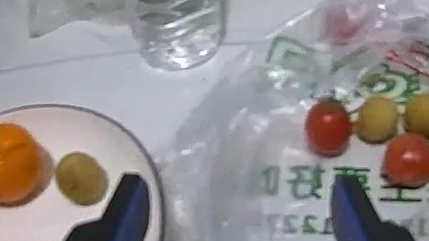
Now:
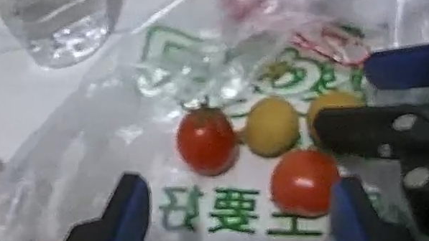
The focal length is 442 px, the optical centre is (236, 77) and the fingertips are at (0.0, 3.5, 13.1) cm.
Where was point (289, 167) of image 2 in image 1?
[398, 148]
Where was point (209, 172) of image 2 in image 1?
[329, 153]
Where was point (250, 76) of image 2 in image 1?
[355, 82]
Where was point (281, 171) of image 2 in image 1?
[391, 151]
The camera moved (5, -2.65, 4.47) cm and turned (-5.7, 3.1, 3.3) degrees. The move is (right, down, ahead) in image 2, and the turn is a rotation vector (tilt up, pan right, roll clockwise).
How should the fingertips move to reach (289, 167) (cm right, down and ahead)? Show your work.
Same point in image 1: (398, 148)
Lens distortion: too large to triangulate
Estimated depth ≈ 16.6 cm
Right of the camera = (x − centre x) × depth / focal length = (289 − 236) × 16.6 / 442 = 2.0 cm
Down from the camera = (y − centre y) × depth / focal length = (167 − 77) × 16.6 / 442 = 3.4 cm
Offset = (right, down, depth) − fingertips = (2.0, 3.4, 16.6) − (0.0, 3.5, 13.1) = (2.0, -0.1, 3.5) cm
Between the fingers? no
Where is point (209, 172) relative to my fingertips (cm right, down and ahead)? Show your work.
Same point in image 1: (329, 153)
Lens distortion: small
Corrected for the turn = (329, 153) rotated by (5.7, -3.1, -3.3) degrees = (306, 103)
Parallax in x = 306 − 209 = 97 px
Pixels from centre = 306 − 236 = 70 px
Depth = (focal length × move right − pixels from centre × move ahead) / parallax = (442 × 5 − 70 × 4.47) / 97 = (2210 − 312.9) / 97 = 1897.1 / 97 = 19.6 cm
Right of the camera = (x − centre x) × depth / focal length = (209 − 236) × 19.6 / 442 = -1.2 cm
Down from the camera = (y − centre y) × depth / focal length = (172 − 77) × 19.6 / 442 = 4.2 cm
Offset = (right, down, depth) − fingertips = (-1.2, 4.2, 19.6) − (0.0, 3.5, 13.1) = (-1.2, 0.7, 6.5) cm
Between the fingers? no
